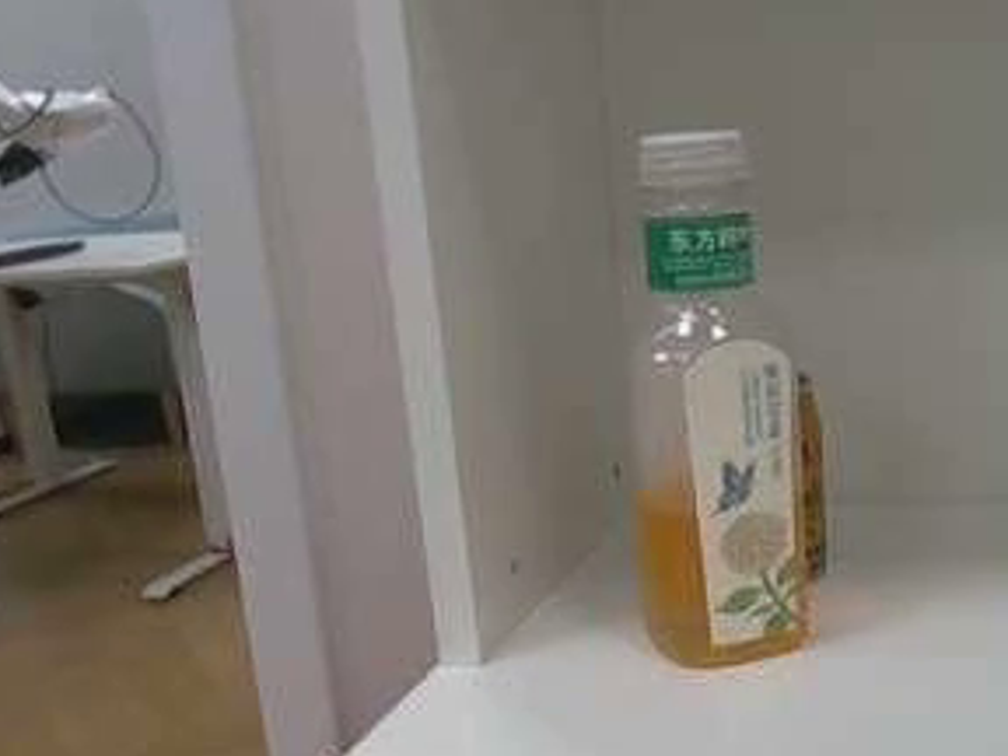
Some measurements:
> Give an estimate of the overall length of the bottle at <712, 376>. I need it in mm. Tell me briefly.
It's about 201 millimetres long.
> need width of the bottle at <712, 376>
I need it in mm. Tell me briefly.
That'd be about 64 millimetres.
